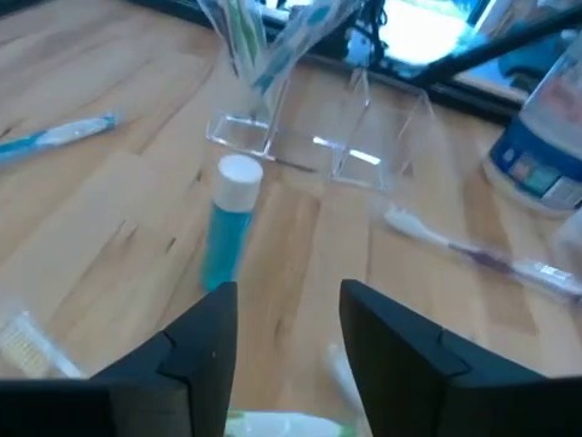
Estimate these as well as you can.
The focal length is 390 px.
What's the distance between point 86,147 and point 371,318 in cm? 30 centimetres
does the camera sit more than 40 centimetres from point 260,230
Yes or no? No
Report the depth difference of point 11,56 with respect to point 86,147. (Unit: cm) 6 centimetres
How far is point 260,230 away from point 11,56 in cm? 31 centimetres
Say how far point 329,294 is from point 63,68. (Unit: cm) 34 centimetres
